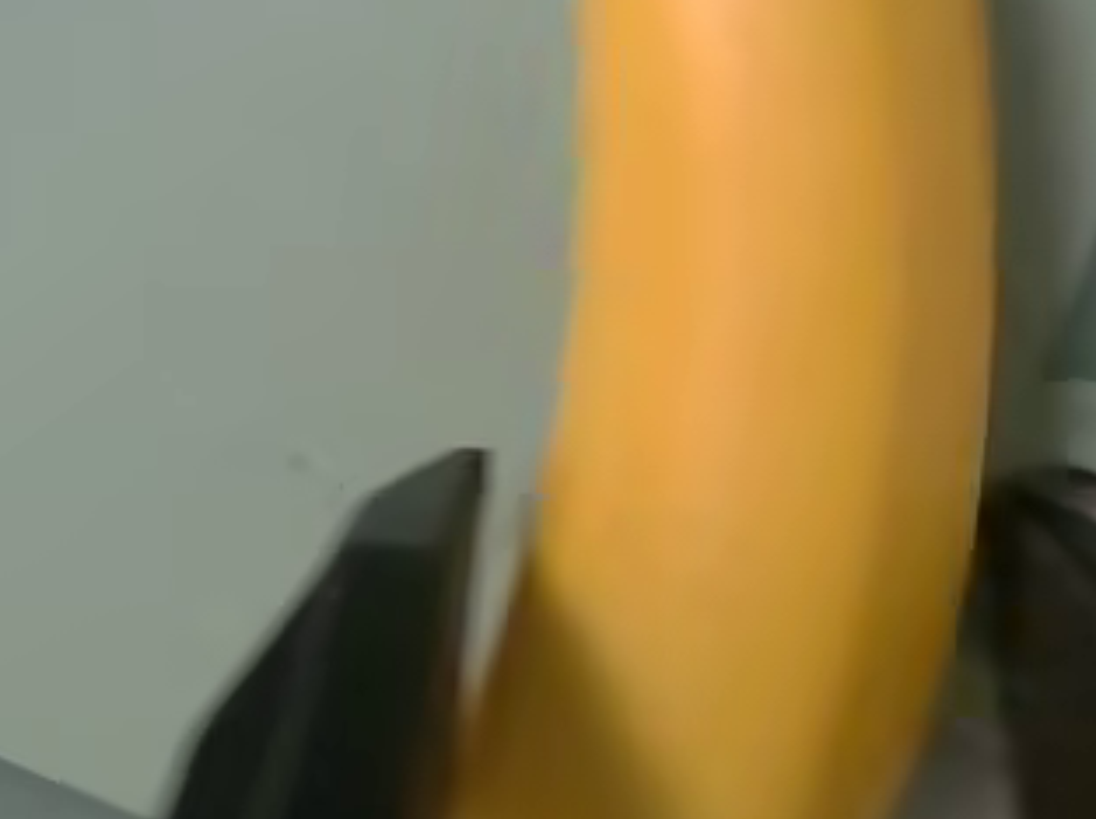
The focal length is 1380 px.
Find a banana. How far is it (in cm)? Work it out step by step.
Location: (726, 645)
Opposite edges: (558, 415), (973, 499)
Size in pixels = √((973 - 558)² + (499 - 415)²) = 423 px
Real size ≈ 3.2 cm
Distance from the camera = focal length · real size / size in pixels = 1380 · 3.2 / 423 = 10.4 cm
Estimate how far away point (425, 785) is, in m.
0.090
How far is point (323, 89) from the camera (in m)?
0.135
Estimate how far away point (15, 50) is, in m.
0.143
